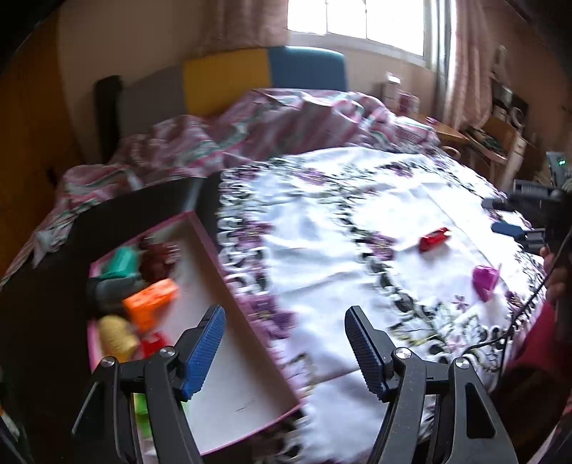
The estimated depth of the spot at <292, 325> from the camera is 0.217 m.
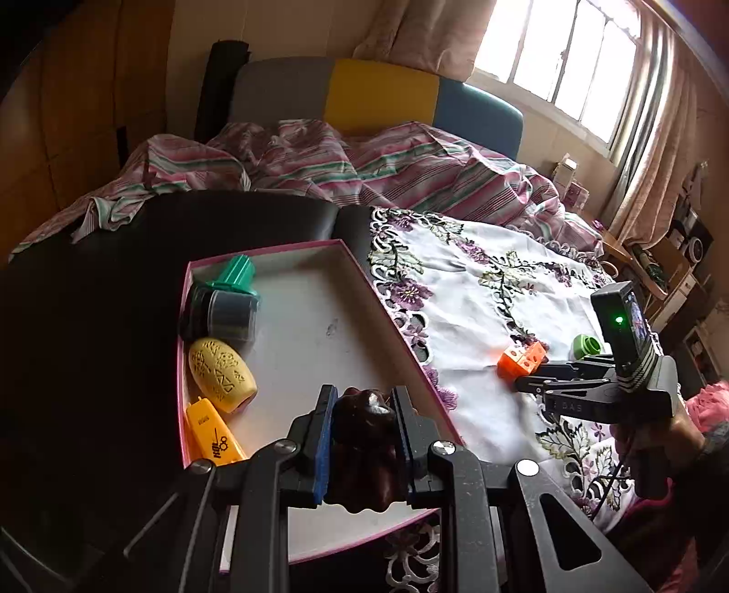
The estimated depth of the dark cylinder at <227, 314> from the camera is 0.217 m.
